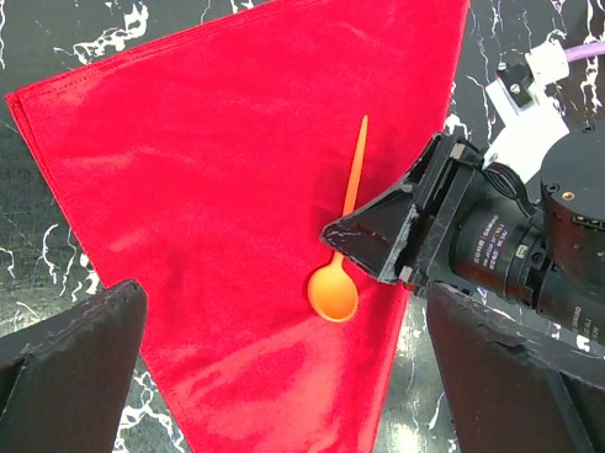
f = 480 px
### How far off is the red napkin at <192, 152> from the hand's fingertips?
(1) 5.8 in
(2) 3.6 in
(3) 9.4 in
(3)

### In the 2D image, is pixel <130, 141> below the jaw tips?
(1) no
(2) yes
(1)

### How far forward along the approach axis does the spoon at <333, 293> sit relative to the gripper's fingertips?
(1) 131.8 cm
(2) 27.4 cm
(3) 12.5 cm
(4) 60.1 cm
(3)

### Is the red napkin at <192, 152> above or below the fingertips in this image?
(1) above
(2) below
(1)

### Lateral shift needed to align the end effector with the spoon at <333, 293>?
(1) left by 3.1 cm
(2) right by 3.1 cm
(2)

